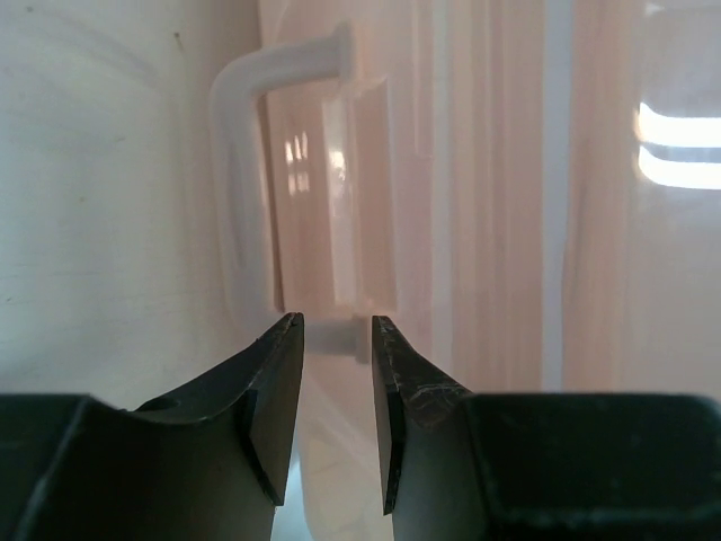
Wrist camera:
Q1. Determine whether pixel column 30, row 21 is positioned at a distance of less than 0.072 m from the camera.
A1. No

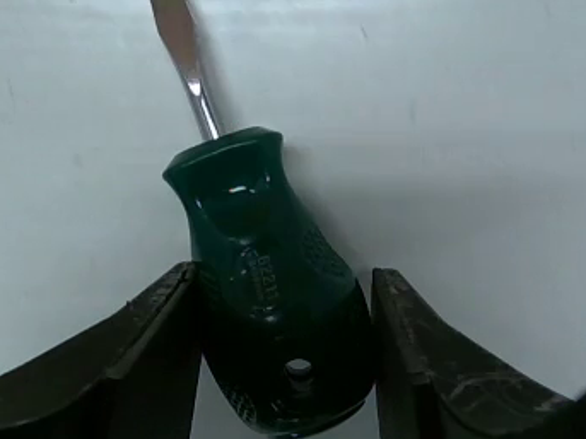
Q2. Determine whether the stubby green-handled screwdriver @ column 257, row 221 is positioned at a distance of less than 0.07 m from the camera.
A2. No

